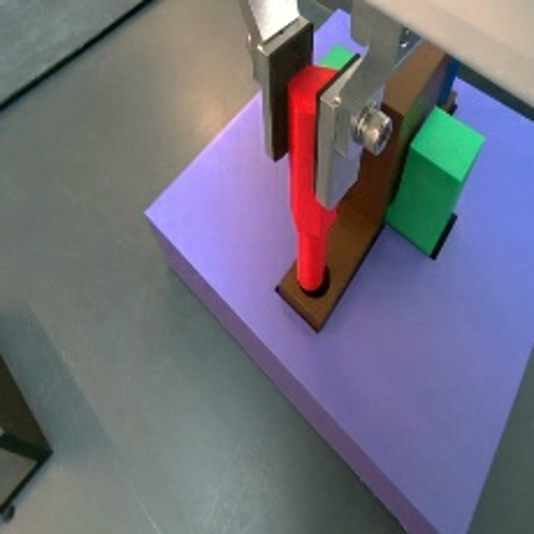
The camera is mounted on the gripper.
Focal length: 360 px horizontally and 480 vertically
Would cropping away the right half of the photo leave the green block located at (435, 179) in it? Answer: no
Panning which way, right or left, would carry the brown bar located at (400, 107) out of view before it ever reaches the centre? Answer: left
